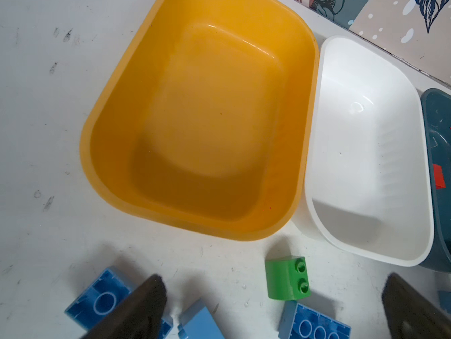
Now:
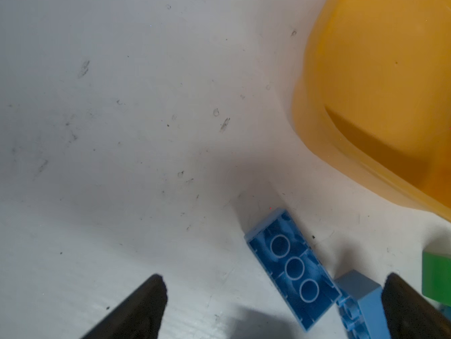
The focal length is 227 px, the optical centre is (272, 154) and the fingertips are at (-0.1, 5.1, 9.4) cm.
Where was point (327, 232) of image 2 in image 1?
[171, 272]
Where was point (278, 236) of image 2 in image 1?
[103, 294]
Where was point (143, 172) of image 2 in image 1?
out of view
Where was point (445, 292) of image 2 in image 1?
[280, 289]
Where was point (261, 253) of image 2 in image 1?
[86, 315]
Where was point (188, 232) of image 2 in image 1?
[8, 321]
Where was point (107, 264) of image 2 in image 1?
out of view
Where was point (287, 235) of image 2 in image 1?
[113, 290]
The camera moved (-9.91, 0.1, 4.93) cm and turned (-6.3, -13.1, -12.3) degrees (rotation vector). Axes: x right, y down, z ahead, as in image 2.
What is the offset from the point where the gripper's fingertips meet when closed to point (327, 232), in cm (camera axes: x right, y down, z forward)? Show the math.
Match in image 1: (171, 272)
Lens distortion: small
Corrected for the turn = (171, 272) rotated by (6.3, 13.1, 12.3) degrees = (214, 219)
Disparity in x = 214 - 327 = -113 px
Pixels from centre = 214 - 272 = -58 px
Depth = (focal length * move right - pixels from centre * move ahead) / disparity = (227 * (-9.91) - (-58) * 4.93) / (-113) = (-2249.57 - (-285.94)) / (-113) = -1963.63 / (-113) = 17.4 cm
Right of the camera ~ 4.2 cm
Down from the camera ~ 5.6 cm
From the fingertips = (right, down, depth) - fingertips = (4.2, 5.6, 17.4) - (-0.1, 5.1, 9.4) = (4.3, 0.5, 8.0) cm
If I closed now, would that point be between the fingertips? no
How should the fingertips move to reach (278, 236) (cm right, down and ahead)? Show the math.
Match in image 1: (103, 294)
Lens distortion: small
Corrected for the turn = (103, 294) rotated by (6.3, 13.1, 12.3) degrees = (160, 220)
Disparity in x = 160 - 278 = -118 px
Pixels from centre = 160 - 272 = -112 px
Depth = (focal length * move right - pixels from centre * move ahead) / disparity = (227 * (-9.91) - (-112) * 4.93) / (-118) = (-2249.57 - (-552.16)) / (-118) = -1697.41 / (-118) = 14.4 cm
Right of the camera ~ 0.4 cm
Down from the camera ~ 4.9 cm
From the fingertips = (right, down, depth) - fingertips = (0.4, 4.9, 14.4) - (-0.1, 5.1, 9.4) = (0.5, -0.2, 5.0) cm
If I closed now, would that point be between the fingertips? no
